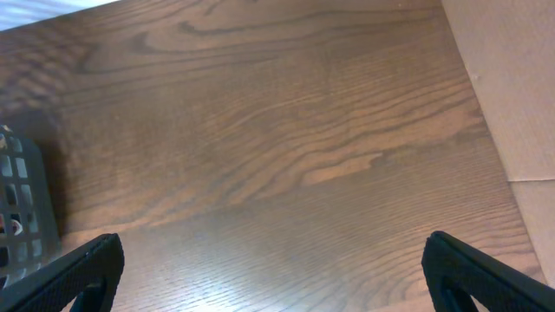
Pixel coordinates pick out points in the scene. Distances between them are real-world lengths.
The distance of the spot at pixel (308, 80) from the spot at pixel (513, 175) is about 30.4 centimeters.
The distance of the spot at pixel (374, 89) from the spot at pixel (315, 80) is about 8.6 centimeters.
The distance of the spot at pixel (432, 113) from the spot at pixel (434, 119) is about 0.9 centimeters.
